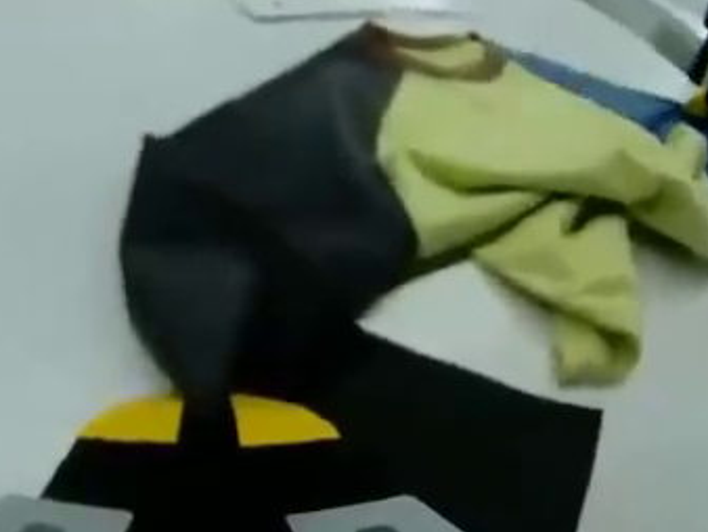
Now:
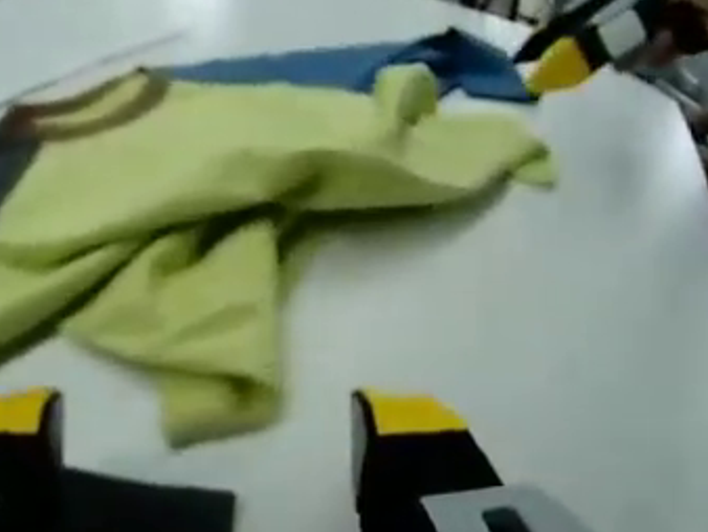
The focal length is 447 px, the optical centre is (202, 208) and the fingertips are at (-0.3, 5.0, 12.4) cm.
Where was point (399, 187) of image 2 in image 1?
[698, 233]
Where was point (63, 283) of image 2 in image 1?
[489, 213]
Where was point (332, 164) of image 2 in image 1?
[674, 194]
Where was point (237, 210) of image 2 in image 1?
[608, 200]
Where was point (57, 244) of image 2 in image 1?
[479, 173]
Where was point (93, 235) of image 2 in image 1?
[515, 177]
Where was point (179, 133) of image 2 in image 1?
[533, 111]
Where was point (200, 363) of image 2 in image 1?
[600, 316]
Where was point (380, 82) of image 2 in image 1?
[676, 136]
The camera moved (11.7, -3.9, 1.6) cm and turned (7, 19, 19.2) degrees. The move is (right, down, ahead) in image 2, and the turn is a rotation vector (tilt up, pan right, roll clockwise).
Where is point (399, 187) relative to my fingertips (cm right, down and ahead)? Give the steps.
Match in image 1: (698, 233)
Lens distortion: too large to triangulate
Depth by eye ≈ 18.9 cm
Right of the camera ≈ 8.9 cm
Down from the camera ≈ -1.0 cm
Offset = (right, down, depth) - fingertips = (8.9, -1.0, 18.9) - (-0.3, 5.0, 12.4) = (9.2, -6.0, 6.5) cm
Between the fingers? no
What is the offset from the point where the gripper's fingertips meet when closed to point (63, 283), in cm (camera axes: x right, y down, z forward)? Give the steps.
Match in image 1: (489, 213)
Lens distortion: too large to triangulate
Depth by eye ≈ 17.3 cm
Right of the camera ≈ -5.6 cm
Down from the camera ≈ 3.0 cm
Offset = (right, down, depth) - fingertips = (-5.6, 3.0, 17.3) - (-0.3, 5.0, 12.4) = (-5.3, -2.0, 4.9) cm
Between the fingers? no
